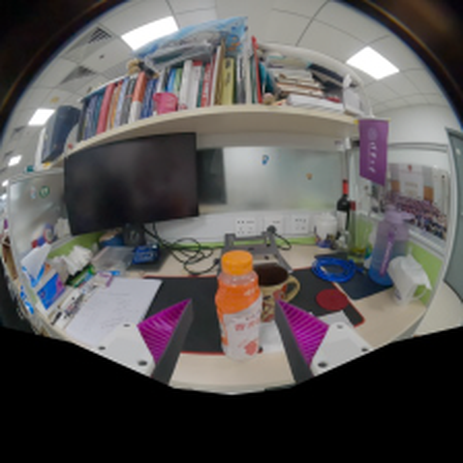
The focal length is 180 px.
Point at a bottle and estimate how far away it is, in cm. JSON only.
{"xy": [240, 306], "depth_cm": 19.3}
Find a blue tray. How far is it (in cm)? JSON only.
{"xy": [366, 286], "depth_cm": 38.7}
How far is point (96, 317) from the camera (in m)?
0.30
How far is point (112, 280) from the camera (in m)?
0.48
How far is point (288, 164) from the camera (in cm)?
68.0
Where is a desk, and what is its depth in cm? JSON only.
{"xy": [228, 368], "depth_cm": 23.2}
